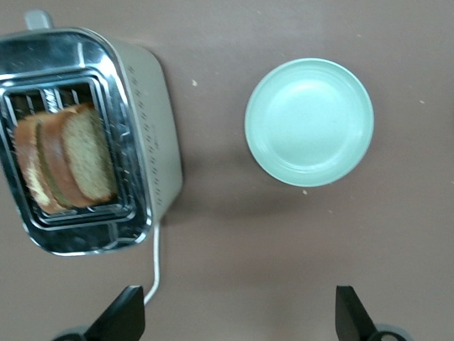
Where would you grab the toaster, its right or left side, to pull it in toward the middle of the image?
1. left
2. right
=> 2
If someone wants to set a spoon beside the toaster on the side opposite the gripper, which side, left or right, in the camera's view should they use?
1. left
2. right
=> 1
